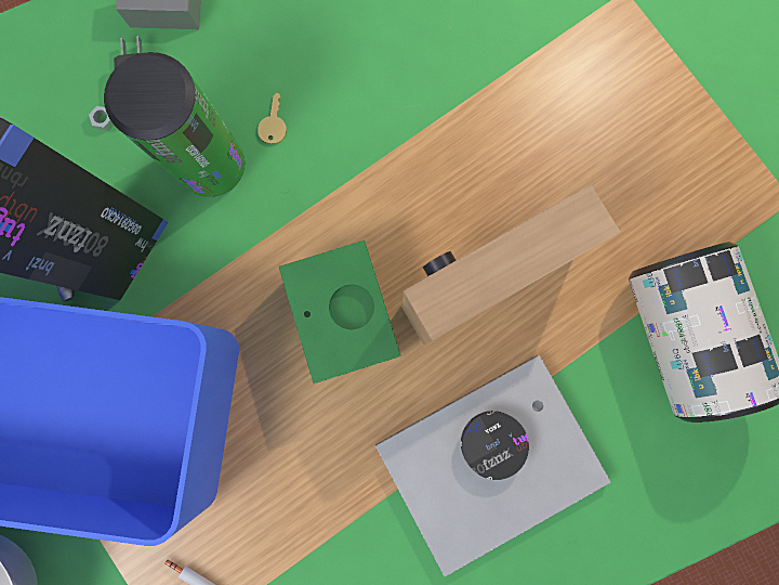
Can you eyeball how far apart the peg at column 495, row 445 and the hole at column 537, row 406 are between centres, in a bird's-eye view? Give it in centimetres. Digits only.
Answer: 4.3
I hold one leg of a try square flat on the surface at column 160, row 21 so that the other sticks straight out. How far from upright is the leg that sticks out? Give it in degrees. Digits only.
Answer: 90
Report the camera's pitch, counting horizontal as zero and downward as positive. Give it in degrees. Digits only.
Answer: 84
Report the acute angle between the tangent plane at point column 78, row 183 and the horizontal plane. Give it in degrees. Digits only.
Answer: 90
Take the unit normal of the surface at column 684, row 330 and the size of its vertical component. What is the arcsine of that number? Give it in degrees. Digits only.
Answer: 45
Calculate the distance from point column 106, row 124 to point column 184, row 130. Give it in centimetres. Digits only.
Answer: 16.0
